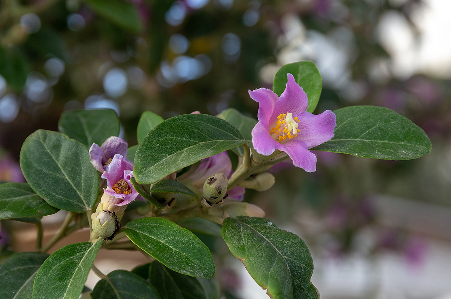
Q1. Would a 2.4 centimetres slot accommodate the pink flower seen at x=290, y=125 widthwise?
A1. No.

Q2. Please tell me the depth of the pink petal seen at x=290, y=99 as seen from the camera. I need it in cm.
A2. Roughly 29.5 centimetres from the viewpoint.

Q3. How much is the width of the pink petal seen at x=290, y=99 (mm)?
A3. My estimate is 17 millimetres.

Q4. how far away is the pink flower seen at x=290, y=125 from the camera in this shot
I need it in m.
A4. That's 0.287 metres.

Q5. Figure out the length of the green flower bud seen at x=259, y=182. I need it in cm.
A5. Approximately 2.3 centimetres.

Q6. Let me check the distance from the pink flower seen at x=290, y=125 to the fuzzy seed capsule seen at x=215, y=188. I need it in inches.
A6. Straight line: 2.2 inches.

